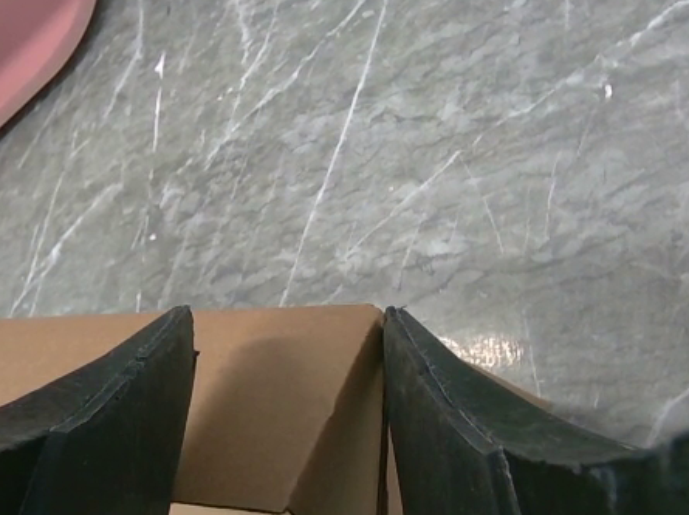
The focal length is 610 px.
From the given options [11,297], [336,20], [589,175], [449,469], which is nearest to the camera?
[449,469]

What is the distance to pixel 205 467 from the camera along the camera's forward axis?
131 mm

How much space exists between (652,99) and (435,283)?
146mm

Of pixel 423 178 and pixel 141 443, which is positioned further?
pixel 423 178

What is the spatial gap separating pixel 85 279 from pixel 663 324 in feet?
1.375

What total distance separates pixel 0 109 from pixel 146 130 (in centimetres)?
20.3

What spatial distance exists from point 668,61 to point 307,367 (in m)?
0.277

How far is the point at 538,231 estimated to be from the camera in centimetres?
32.7

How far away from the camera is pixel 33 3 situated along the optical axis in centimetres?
60.7

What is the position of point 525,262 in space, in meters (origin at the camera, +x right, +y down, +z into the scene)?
(0.095, 0.002, 0.326)

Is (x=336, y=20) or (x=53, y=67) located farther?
(x=53, y=67)

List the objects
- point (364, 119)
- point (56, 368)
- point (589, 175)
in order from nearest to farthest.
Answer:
1. point (56, 368)
2. point (589, 175)
3. point (364, 119)

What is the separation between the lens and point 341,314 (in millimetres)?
158

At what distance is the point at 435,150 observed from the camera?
0.369 m

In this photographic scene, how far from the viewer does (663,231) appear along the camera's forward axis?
0.980 ft

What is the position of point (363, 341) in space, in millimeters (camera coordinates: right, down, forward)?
(4, 20, 147)

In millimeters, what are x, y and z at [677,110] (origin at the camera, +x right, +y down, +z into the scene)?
(166, -73, 310)

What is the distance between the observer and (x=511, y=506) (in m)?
0.057

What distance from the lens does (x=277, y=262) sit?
0.404 meters

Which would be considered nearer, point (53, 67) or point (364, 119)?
point (364, 119)

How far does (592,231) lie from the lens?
0.314 meters

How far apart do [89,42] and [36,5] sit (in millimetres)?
80

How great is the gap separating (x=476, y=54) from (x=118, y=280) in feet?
1.031
